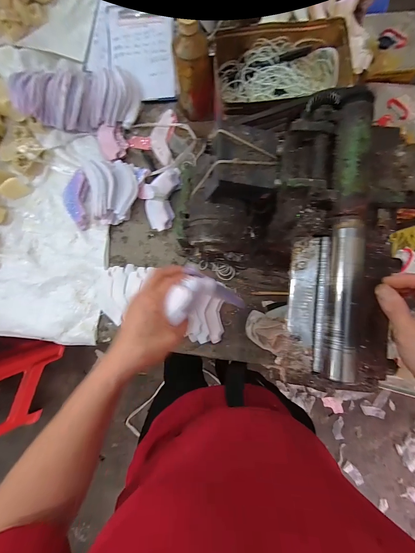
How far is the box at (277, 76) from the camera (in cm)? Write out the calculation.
Endpoints: (218, 75), (350, 56)
Real size ≈ 24.2 cm
Size in the image = √((350 - 218)² + (75 - 56)²) = 133 px
Focal length ≈ 250 px
Distance from the camera = focal length · real size / size in the image = 250 · 24.2 / 133 = 45.5 cm
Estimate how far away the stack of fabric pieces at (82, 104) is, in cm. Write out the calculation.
Endpoints: (11, 102), (141, 100)
Real size ≈ 27.2 cm
Size in the image = √((141 - 11)² + (102 - 100)²) = 130 px
Distance from the camera = focal length · real size / size in the image = 250 · 27.2 / 130 = 52.3 cm
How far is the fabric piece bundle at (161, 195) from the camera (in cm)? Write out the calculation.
Endpoints: (168, 167), (158, 231)
Real size ≈ 13.6 cm
Size in the image = √((168 - 158)² + (231 - 167)²) = 65 px
Distance from the camera = focal length · real size / size in the image = 250 · 13.6 / 65 = 52.3 cm
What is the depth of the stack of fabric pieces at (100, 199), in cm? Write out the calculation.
Endpoints: (63, 195), (138, 195)
Real size ≈ 15.3 cm
Size in the image = 138 - 63 = 75 px
Distance from the camera = focal length · real size / size in the image = 250 · 15.3 / 75 = 51.0 cm
